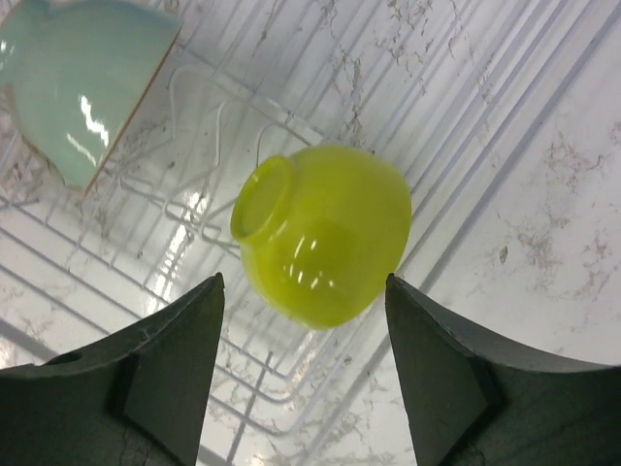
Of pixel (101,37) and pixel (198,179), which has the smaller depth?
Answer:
Pixel (101,37)
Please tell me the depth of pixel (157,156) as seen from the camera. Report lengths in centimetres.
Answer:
29.9 centimeters
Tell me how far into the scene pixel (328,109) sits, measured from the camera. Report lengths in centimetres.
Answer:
28.7 centimeters
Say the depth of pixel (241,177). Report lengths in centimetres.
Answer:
29.7 centimeters
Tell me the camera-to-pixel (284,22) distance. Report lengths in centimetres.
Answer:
28.1 centimeters
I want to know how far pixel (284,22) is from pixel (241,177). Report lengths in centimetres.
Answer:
11.9 centimeters
